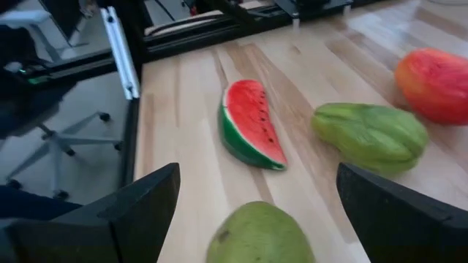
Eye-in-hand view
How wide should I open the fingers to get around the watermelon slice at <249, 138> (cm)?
6 cm
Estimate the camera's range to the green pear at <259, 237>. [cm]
14 cm
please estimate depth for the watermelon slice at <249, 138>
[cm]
25 cm
